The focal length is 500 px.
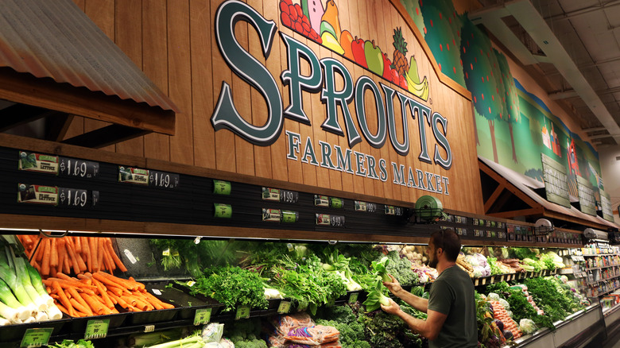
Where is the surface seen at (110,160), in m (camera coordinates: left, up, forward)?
(0.99, 0.07, 2.48)

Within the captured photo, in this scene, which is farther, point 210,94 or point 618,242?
point 618,242

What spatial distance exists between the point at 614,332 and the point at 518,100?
19.5 feet

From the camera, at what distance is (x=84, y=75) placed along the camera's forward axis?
198cm

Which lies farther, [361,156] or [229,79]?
[361,156]

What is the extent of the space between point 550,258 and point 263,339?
29.1ft

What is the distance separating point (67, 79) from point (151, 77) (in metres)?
1.42

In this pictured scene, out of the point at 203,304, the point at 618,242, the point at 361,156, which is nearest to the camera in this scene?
the point at 203,304

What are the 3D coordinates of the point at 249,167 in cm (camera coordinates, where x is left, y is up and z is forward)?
(47, 5, 390)

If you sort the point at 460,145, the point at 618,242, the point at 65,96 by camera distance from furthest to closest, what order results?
the point at 618,242
the point at 460,145
the point at 65,96

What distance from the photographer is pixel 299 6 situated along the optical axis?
15.8 ft

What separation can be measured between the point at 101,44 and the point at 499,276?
6679mm

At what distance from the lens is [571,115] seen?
18.6 m

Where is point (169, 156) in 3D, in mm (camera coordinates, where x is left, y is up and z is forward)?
(924, 113, 3291)

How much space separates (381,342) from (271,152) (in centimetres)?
177

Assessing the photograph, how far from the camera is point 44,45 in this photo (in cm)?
192

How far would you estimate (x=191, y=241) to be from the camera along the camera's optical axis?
345cm

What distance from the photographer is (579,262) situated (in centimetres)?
1266

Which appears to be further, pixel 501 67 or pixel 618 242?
pixel 618 242

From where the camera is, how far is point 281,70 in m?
4.41

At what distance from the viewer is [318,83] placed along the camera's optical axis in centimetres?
479

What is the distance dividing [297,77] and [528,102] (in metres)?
10.1

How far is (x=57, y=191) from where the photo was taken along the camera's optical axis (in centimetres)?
227
